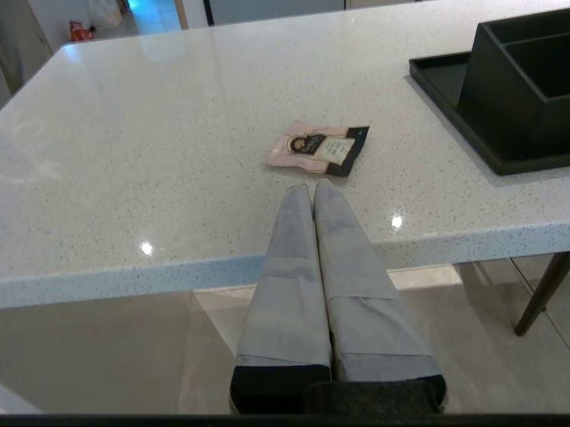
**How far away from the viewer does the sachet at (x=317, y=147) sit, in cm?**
Close to 40.3 cm.

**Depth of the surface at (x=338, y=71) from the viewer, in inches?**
21.6 in, roughly.

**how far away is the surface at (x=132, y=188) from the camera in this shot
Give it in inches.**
Close to 15.2 in.

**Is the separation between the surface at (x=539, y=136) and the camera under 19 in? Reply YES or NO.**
YES

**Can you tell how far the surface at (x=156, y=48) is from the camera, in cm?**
Around 67.6 cm.

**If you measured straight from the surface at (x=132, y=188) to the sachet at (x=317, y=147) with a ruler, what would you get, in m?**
It comes to 0.194 m.

